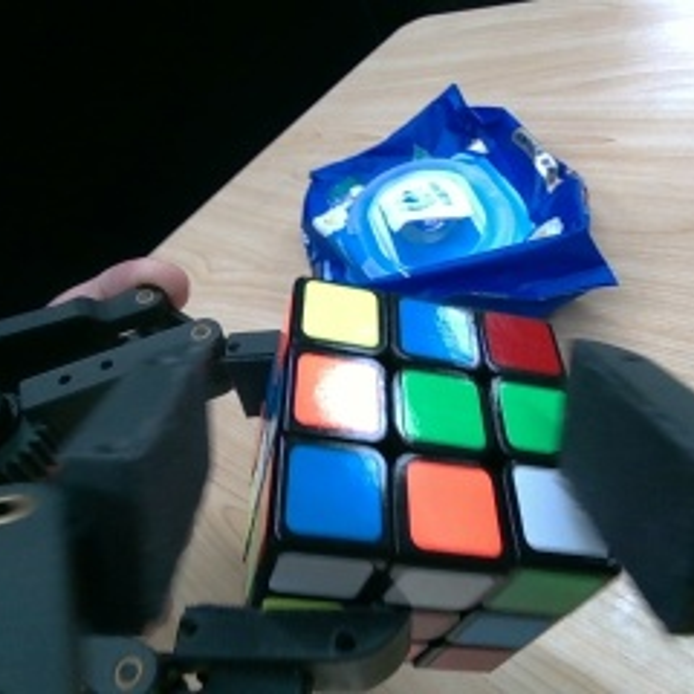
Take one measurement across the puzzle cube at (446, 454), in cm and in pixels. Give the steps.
Real span ≈ 7.0 cm
Edge pixels: (410, 656), (472, 312)
Span in pixels = √((472 - 410)² + (656 - 312)²) = 350 px
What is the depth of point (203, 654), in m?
0.104
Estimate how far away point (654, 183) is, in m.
0.311
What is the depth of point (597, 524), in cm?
8.4
